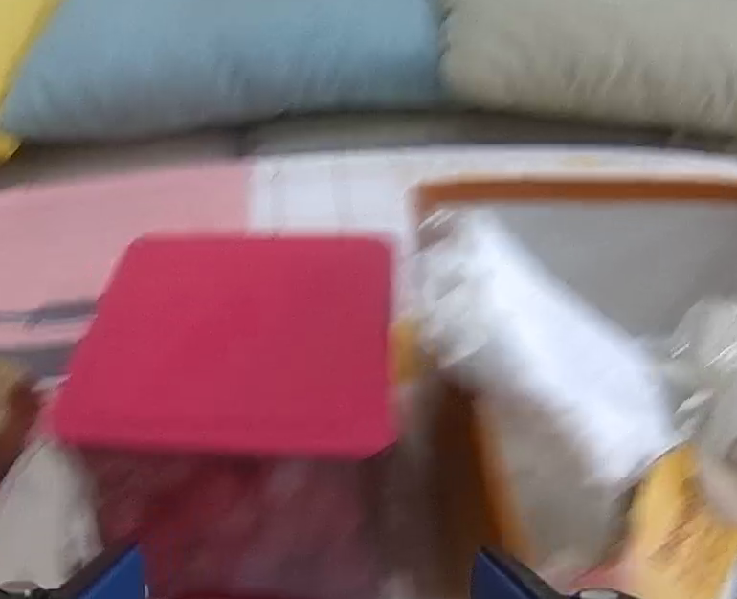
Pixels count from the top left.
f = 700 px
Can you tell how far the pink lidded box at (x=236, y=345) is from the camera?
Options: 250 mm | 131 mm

250 mm

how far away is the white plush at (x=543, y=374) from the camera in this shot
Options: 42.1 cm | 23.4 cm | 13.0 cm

23.4 cm

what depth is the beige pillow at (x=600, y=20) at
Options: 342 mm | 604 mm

604 mm

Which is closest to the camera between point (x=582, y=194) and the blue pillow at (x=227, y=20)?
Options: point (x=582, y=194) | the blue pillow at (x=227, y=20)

point (x=582, y=194)

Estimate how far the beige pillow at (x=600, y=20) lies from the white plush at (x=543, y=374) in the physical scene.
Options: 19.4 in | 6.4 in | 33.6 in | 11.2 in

19.4 in

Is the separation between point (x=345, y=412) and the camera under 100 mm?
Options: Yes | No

No

